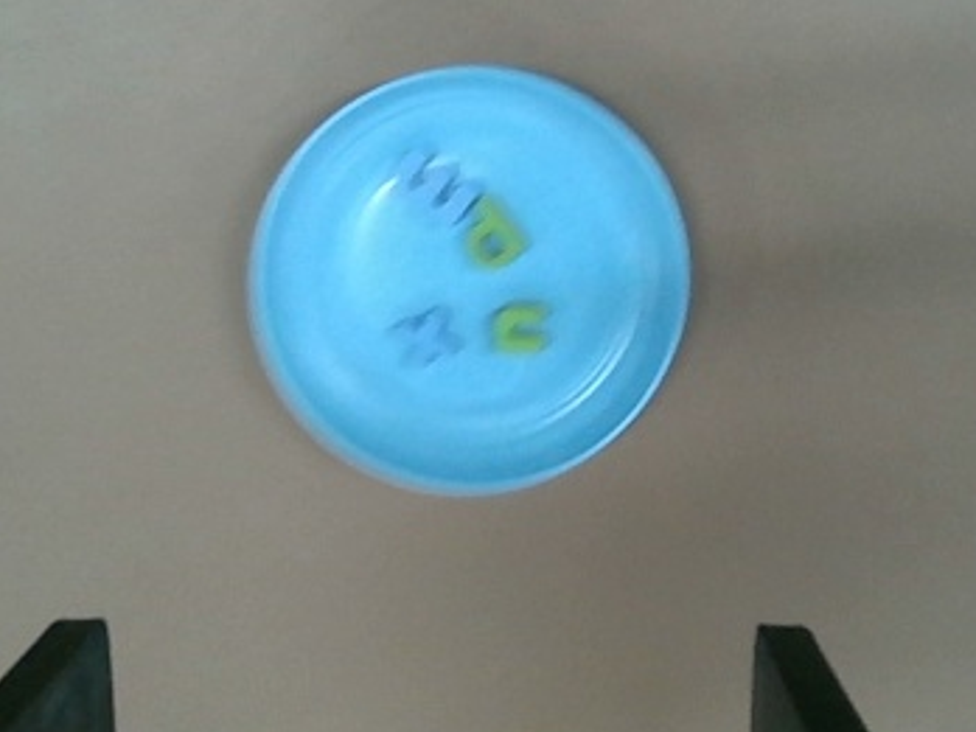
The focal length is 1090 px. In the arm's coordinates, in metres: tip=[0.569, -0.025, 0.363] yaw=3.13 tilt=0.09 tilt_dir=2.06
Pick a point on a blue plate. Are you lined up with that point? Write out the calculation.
Blue plate: pixel (337, 265)
Where the gripper would land: (447, 283)
Error right in the image ≈ -0.052 m
Error up in the image ≈ 0.010 m
Image right, in the arm's axes = (cos(yaw), sin(yaw)) = (cos(3.13), sin(3.13)) = (-1.000, 0.012)
Image up, in the arm's axes = (-sin(yaw), cos(yaw)) = (-0.012, -1.000)
Move = error right × image right + error up × image up = -0.052 × (-1.000, 0.012) + 0.010 × (-0.012, -1.000) = (0.052, -0.011) m
New position = tip + move = (0.569, -0.025) + (0.052, -0.011) = (0.621, -0.036) m
Length of the move = √(0.052² + (-0.011)²) = 0.053 m
Lined up (within 0.02 m)? 0.053 ≥ 0.02, so no
